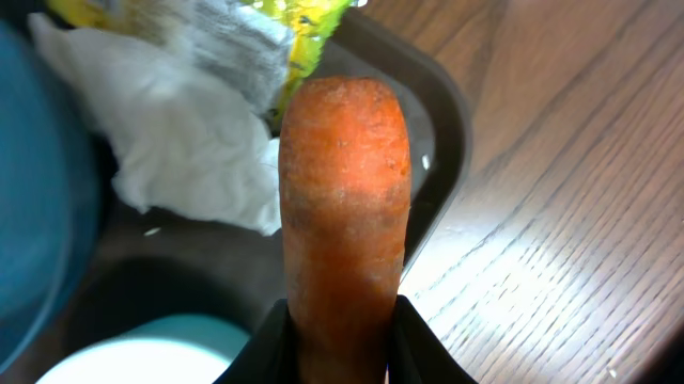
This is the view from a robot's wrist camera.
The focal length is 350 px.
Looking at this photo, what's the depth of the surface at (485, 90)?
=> 17.9 cm
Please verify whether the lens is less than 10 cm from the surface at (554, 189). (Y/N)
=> N
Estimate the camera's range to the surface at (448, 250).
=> 18.7 cm
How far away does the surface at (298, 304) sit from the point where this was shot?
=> 7.8 cm
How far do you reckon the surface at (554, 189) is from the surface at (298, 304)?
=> 16.5 cm
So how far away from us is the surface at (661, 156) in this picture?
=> 18.4 cm
